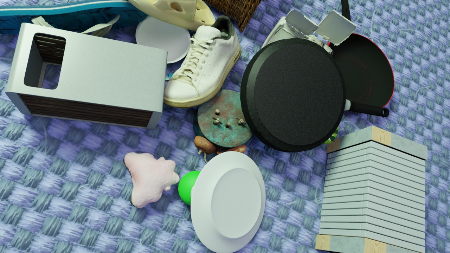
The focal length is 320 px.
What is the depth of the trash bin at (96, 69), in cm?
56.4
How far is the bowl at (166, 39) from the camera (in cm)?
66.7
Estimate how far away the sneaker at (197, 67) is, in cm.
62.9
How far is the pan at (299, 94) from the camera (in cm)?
65.2
